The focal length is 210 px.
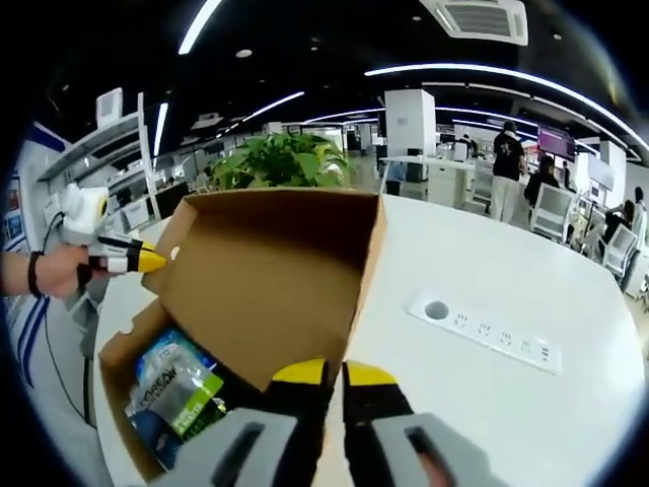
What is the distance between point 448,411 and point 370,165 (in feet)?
17.631

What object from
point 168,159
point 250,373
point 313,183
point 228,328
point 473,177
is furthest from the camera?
point 168,159

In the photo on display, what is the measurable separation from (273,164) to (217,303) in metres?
0.376

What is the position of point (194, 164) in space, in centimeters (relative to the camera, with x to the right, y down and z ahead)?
(-402.1, -278.4, 474.5)

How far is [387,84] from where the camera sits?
3.739 m

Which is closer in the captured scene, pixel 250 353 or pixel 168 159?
pixel 250 353

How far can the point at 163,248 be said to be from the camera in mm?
231

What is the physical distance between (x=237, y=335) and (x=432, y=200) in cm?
309.4

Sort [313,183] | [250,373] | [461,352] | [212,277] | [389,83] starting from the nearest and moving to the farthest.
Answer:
[250,373], [212,277], [461,352], [313,183], [389,83]

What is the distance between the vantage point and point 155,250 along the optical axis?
0.749 feet

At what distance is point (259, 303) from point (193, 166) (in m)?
6.662

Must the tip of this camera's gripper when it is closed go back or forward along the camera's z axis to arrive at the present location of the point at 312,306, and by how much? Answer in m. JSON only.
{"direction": "forward", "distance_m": 0.033}

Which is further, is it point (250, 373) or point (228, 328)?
point (228, 328)

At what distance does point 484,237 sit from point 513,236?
0.463 feet

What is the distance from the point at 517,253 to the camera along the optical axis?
0.426 metres

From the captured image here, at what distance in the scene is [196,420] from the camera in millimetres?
117

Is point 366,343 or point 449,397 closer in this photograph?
point 449,397

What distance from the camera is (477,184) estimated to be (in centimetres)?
221.1

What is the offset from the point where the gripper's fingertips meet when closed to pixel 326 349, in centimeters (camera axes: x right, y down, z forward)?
(-1.7, 0.7, 1.5)

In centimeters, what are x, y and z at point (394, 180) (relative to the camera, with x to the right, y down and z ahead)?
(125.1, -165.6, 401.4)

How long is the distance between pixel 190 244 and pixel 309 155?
322mm

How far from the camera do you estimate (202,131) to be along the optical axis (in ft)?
14.756

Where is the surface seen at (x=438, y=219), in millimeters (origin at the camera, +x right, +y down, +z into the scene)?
(347, -138, 638)

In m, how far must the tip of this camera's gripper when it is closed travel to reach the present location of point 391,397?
0.057

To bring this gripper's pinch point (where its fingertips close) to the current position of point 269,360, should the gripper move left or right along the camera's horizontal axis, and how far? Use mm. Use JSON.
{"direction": "left", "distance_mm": 61}

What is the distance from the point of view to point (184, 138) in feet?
13.965

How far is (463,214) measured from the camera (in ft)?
2.225
